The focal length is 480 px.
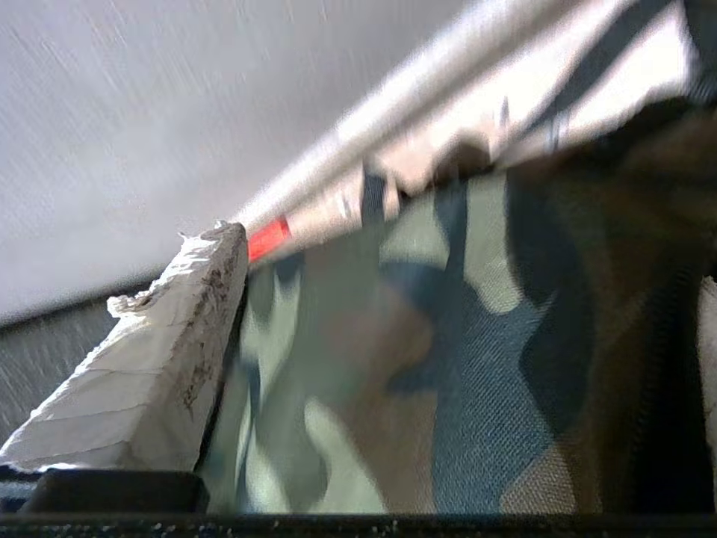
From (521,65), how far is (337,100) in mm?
137

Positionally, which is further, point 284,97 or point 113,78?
point 284,97

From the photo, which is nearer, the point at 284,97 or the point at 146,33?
the point at 146,33

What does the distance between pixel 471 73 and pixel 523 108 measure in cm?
4.7

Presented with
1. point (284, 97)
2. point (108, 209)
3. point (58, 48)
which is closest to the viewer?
point (58, 48)

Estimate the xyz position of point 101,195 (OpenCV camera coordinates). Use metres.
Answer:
(-0.185, -0.053, 0.360)

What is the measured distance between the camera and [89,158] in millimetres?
296

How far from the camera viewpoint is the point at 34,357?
58.6cm

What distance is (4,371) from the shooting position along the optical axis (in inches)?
22.35

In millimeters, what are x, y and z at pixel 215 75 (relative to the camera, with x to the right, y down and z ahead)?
(-75, -102, 259)

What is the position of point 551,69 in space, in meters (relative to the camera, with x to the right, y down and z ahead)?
(0.137, -0.141, 0.331)

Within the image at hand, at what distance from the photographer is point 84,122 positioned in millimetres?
255

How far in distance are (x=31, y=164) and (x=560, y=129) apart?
333 millimetres

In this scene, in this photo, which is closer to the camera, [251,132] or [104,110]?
[104,110]

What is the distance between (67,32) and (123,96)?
5.8cm

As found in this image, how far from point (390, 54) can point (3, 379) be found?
0.555 m

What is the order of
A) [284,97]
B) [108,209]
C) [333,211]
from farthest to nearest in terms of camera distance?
[333,211] > [108,209] > [284,97]

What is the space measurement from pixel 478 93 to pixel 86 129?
27.1 cm

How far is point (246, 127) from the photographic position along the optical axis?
1.126 ft

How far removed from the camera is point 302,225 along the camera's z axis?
63.3 centimetres

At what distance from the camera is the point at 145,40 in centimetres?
20.9

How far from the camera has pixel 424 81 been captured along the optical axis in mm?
359

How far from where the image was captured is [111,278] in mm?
619
